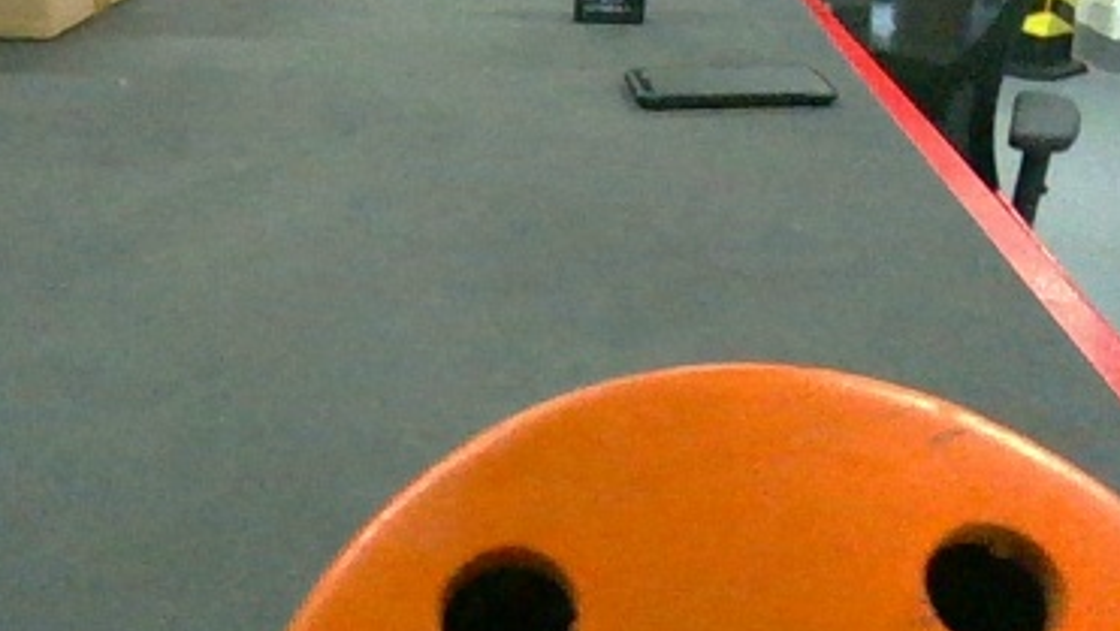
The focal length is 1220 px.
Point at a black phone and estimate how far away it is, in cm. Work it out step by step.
Position in the image: (665, 89)
Opposite edges: (629, 89), (831, 85)
Size in the image = sqrt((831 - 629)^2 + (89 - 85)^2) = 202 px
Real size: about 17.1 cm
Distance = focal length * real size / size in the image = 1220 * 17.1 / 202 = 103.3 cm
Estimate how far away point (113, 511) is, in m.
0.492
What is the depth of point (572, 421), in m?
0.089
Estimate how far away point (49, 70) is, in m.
1.062
